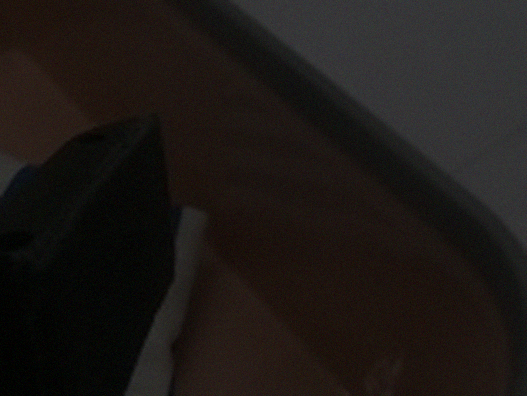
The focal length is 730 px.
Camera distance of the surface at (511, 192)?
around 262 mm
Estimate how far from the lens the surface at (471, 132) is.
around 284 mm
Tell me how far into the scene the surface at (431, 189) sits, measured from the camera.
around 143 mm
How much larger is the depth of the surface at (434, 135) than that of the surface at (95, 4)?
around 48 mm
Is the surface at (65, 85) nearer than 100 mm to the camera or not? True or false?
false
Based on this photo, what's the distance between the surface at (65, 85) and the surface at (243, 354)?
around 128 mm
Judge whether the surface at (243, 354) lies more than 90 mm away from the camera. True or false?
true
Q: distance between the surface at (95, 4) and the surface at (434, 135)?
around 131 mm
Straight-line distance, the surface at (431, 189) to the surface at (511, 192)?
around 133 mm
